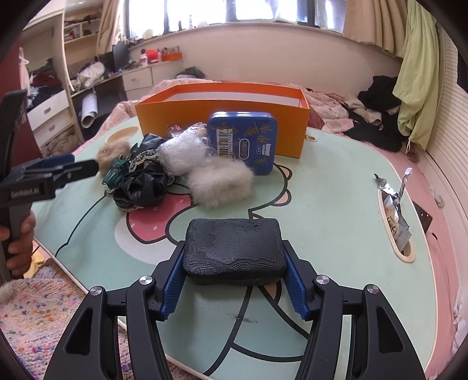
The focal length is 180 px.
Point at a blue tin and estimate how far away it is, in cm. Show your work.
Location: (246, 136)
Opposite edges: (209, 140), (275, 144)
Size in pixels = sqrt((275 - 209)^2 + (144 - 140)^2) = 66 px
Actual size ≈ 6.2 cm
Distance from the camera = focal length * actual size / size in pixels = 180 * 6.2 / 66 = 16.9 cm
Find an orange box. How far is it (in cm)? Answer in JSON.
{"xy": [182, 104], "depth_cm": 20.1}
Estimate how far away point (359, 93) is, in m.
0.903
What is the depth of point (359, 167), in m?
0.209
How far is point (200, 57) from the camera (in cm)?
119.2
